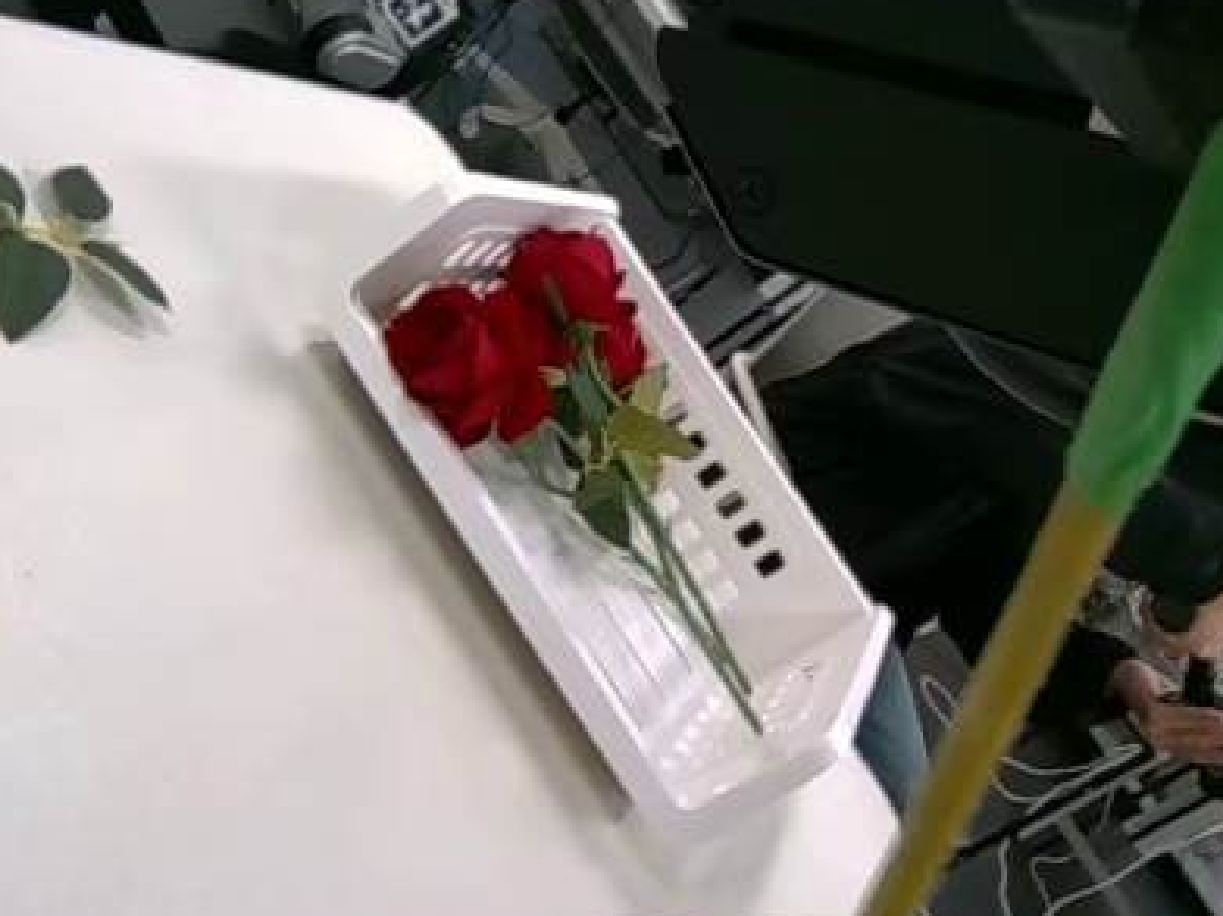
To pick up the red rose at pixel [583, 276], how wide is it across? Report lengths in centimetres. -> approximately 7.2 cm
